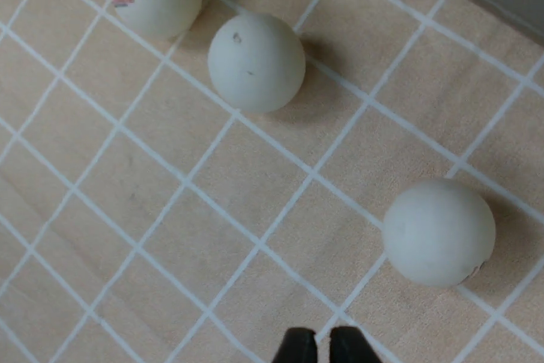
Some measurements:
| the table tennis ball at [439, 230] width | 0.037 meters |
